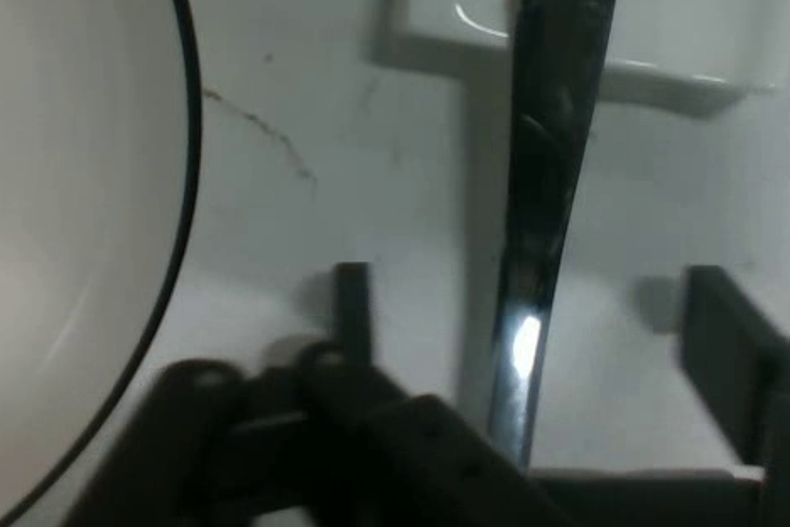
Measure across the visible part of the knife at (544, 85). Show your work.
Actual span: about 1.6 cm
Edges: (511, 80), (596, 95)
Apparent span = sqrt((596 - 511)^2 + (95 - 80)^2) = 86 px
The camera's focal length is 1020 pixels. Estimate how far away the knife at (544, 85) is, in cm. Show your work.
Depth = focal length * actual span / apparent span = 1020 * 1.6 / 86 = 19.0 cm
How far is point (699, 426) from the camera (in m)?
0.210
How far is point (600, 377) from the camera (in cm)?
20.8
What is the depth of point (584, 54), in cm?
18.7
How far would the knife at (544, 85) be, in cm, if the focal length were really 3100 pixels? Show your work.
Depth = focal length * actual span / apparent span = 3100 * 1.6 / 86 = 57.7 cm
